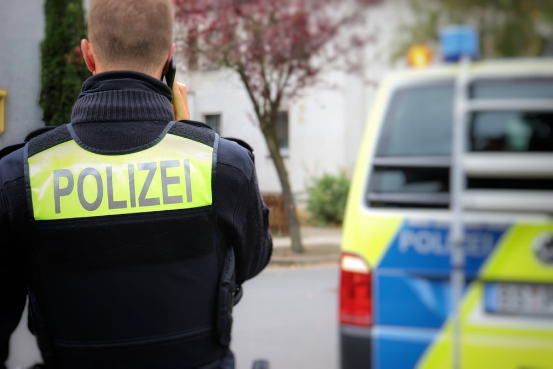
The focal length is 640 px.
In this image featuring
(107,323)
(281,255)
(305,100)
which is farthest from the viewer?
(305,100)

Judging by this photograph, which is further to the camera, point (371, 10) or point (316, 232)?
point (316, 232)

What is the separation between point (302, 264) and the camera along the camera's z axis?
1150 cm

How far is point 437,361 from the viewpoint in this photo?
2445mm

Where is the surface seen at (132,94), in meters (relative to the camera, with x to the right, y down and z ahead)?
(-0.35, -0.22, 1.55)

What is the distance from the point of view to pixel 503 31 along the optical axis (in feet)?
12.9

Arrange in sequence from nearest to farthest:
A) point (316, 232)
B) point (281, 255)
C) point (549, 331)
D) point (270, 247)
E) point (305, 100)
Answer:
1. point (270, 247)
2. point (549, 331)
3. point (281, 255)
4. point (316, 232)
5. point (305, 100)

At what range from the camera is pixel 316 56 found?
43.0ft

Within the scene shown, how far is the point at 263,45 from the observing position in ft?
39.9

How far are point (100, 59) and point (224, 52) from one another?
1058 centimetres

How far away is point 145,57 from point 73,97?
1.05 metres

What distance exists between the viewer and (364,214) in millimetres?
2602

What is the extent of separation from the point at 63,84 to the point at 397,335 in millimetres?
1626

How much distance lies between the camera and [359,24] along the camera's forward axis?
1086 centimetres

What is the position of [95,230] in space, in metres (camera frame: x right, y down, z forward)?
(-0.41, 0.11, 1.47)

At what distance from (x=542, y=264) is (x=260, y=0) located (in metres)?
10.8

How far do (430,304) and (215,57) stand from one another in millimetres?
8062

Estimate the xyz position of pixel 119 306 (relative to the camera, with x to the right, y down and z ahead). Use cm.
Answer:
(-36, 28, 146)

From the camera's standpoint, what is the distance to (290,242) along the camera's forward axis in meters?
14.1

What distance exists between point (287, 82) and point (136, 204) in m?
11.2

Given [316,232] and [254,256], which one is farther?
[316,232]

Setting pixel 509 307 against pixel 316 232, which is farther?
pixel 316 232

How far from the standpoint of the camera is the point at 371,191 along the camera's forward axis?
2.61 m
